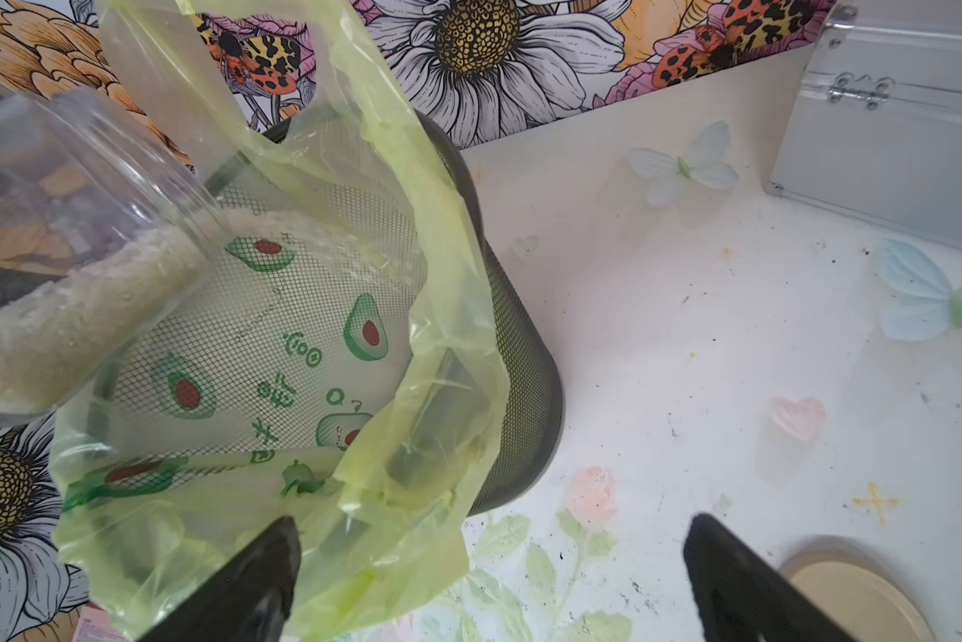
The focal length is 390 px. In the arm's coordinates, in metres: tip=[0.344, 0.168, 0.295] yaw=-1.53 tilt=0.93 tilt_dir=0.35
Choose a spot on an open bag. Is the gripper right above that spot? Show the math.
Open bag: pixel (427, 317)
Spot straight below the gripper: (620, 502)
Error right in the picture ≈ -0.033 m
Error up in the picture ≈ 0.061 m
Picture right, in the arm's axes = (cos(yaw), sin(yaw)) = (cos(-1.53), sin(-1.53)) = (0.041, -0.999)
Picture up, in the arm's axes = (-sin(yaw), cos(yaw)) = (0.999, 0.041)
Move = error right · picture right + error up · picture up = -0.033 · (0.041, -0.999) + 0.061 · (0.999, 0.041) = (0.060, 0.035) m
Goal = tip + move = (0.344, 0.168) + (0.060, 0.035) = (0.404, 0.203) m
Length of the move = √(0.060² + 0.035²) = 0.069 m
Lined up (within 0.02 m)? 0.069 ≥ 0.02, so no
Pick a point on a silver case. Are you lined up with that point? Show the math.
Silver case: pixel (922, 141)
Spot straight below the gripper: (620, 502)
Error right in the picture ≈ 0.233 m
Error up in the picture ≈ 0.216 m
Picture right, in the arm's axes = (cos(yaw), sin(yaw)) = (cos(-1.53), sin(-1.53)) = (0.041, -0.999)
Picture up, in the arm's axes = (-sin(yaw), cos(yaw)) = (0.999, 0.041)
Move = error right · picture right + error up · picture up = 0.233 · (0.041, -0.999) + 0.216 · (0.999, 0.041) = (0.225, -0.224) m
Goal = tip + move = (0.344, 0.168) + (0.225, -0.224) = (0.569, -0.056) m
Length of the move = √(0.225² + (-0.224)²) = 0.317 m
Lined up (within 0.02 m)? 0.317 ≥ 0.02, so no
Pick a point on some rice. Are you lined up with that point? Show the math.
Rice: pixel (46, 331)
Spot straight below the gripper: (620, 502)
Error right in the picture ≈ -0.172 m
Error up in the picture ≈ 0.059 m
Picture right, in the arm's axes = (cos(yaw), sin(yaw)) = (cos(-1.53), sin(-1.53)) = (0.041, -0.999)
Picture up, in the arm's axes = (-sin(yaw), cos(yaw)) = (0.999, 0.041)
Move = error right · picture right + error up · picture up = -0.172 · (0.041, -0.999) + 0.059 · (0.999, 0.041) = (0.052, 0.174) m
Goal = tip + move = (0.344, 0.168) + (0.052, 0.174) = (0.396, 0.342) m
Length of the move = √(0.052² + 0.174²) = 0.182 m
Lined up (within 0.02 m)? 0.182 ≥ 0.02, so no
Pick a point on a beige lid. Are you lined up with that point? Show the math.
Beige lid: pixel (855, 596)
Spot straight below the gripper: (620, 502)
Error right in the picture ≈ 0.148 m
Error up in the picture ≈ -0.050 m
Picture right, in the arm's axes = (cos(yaw), sin(yaw)) = (cos(-1.53), sin(-1.53)) = (0.041, -0.999)
Picture up, in the arm's axes = (-sin(yaw), cos(yaw)) = (0.999, 0.041)
Move = error right · picture right + error up · picture up = 0.148 · (0.041, -0.999) + (-0.050) · (0.999, 0.041) = (-0.044, -0.150) m
Goal = tip + move = (0.344, 0.168) + (-0.044, -0.150) = (0.300, 0.018) m
Length of the move = √((-0.044)² + (-0.150)²) = 0.156 m
Lined up (within 0.02 m)? 0.156 ≥ 0.02, so no
